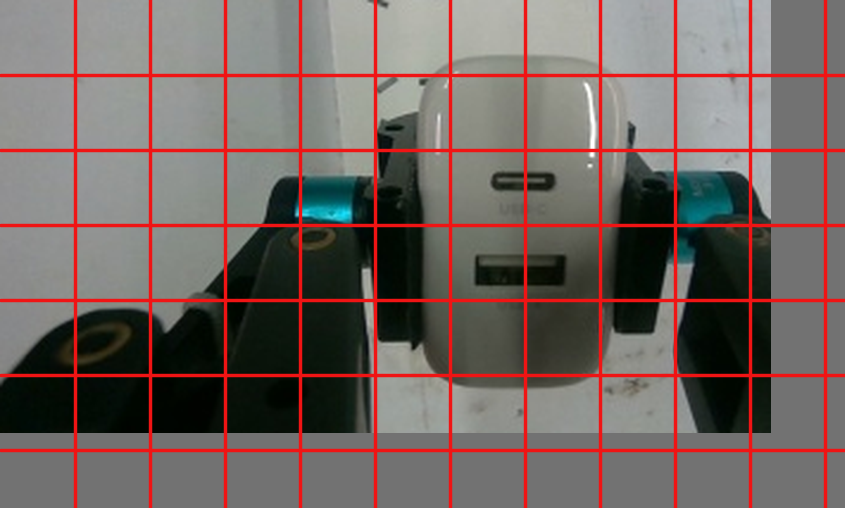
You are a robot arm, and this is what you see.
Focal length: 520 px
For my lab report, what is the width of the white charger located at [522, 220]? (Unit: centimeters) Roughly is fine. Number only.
3

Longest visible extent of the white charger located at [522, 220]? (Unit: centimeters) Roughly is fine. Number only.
6

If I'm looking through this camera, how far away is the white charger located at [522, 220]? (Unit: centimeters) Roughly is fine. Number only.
9

